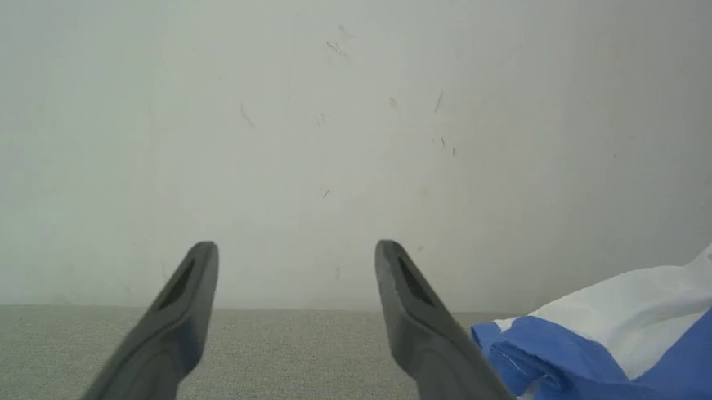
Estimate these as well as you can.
| depth of pixel (408, 231) (cm) | 61.2 |
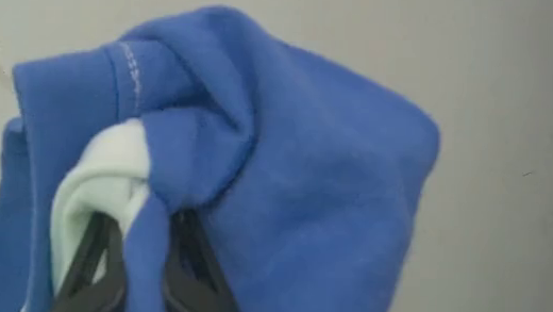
| depth of pixel (431, 240) (cm) | 81.3 |
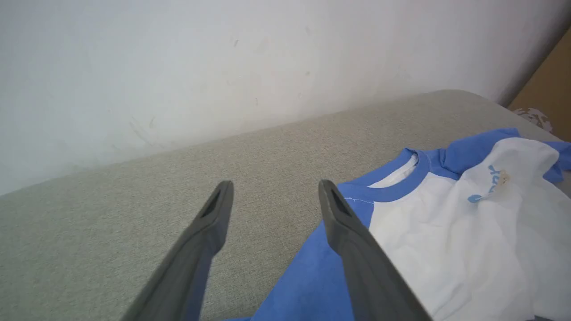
| depth of the pale wall at pixel (179, 67) (cm) | 39.4 |
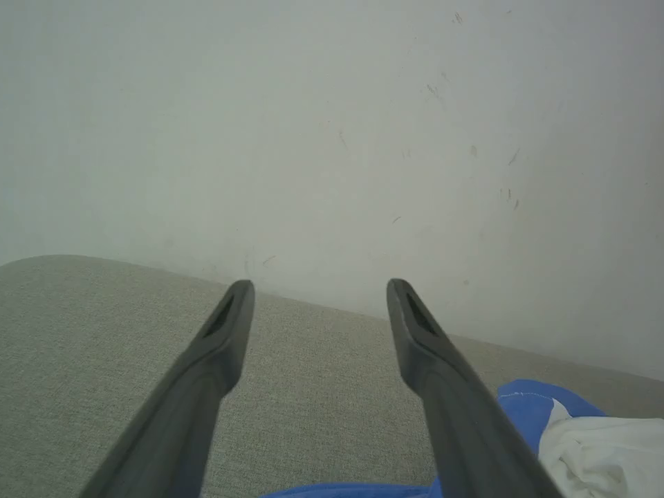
| depth of the pale wall at pixel (335, 139) (cm) | 51.2 |
